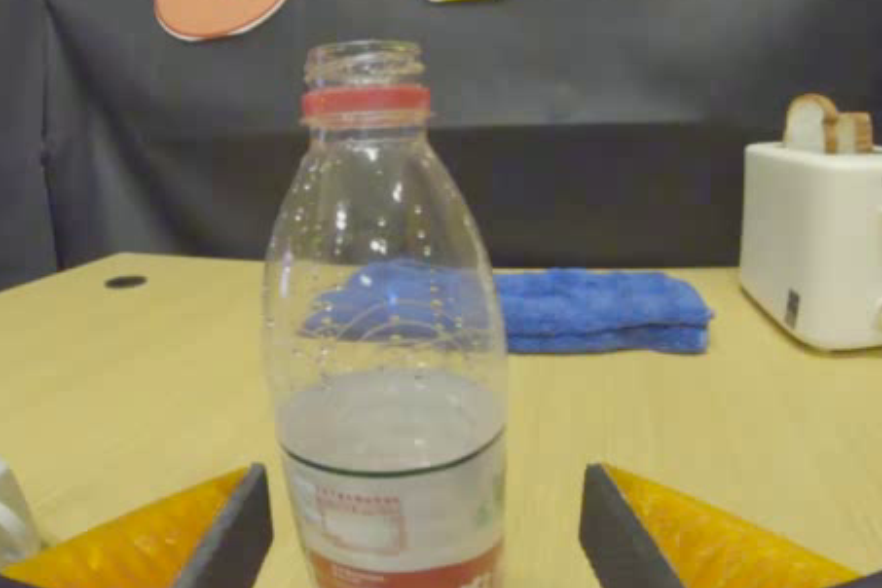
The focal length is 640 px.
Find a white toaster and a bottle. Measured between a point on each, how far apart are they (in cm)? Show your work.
White toaster: pixel (842, 195), depth ≈ 38.6 cm
Bottle: pixel (382, 302), depth ≈ 14.2 cm
Offset in the image plane ≈ 31.5 cm
Depth offset = 38.6 - 14.2 = 24.4 cm
Total distance = sqrt(offset in the image plane^2 + depth offset^2) = sqrt(31.5^2 + 24.4^2) = 39.8 cm
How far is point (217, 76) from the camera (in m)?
0.86
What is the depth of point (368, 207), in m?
0.14
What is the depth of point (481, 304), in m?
0.15
